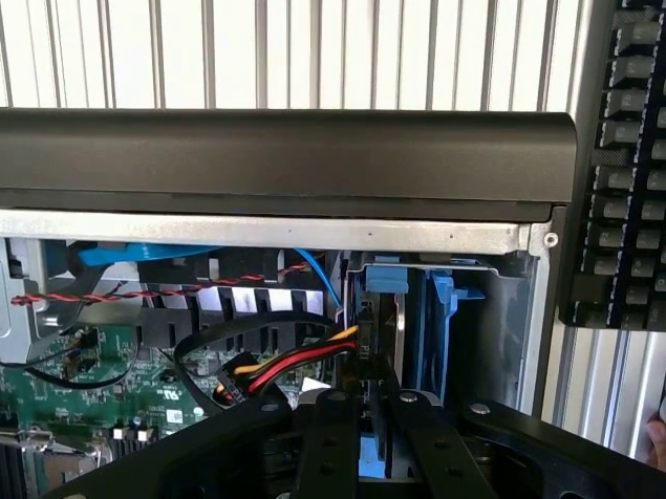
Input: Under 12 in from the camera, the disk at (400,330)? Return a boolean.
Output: True
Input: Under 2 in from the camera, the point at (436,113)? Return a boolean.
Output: False
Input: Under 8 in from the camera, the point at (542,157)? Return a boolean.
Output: True
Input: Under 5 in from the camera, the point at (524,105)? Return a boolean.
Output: False
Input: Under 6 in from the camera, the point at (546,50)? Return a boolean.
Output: False
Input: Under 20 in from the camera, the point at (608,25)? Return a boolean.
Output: True
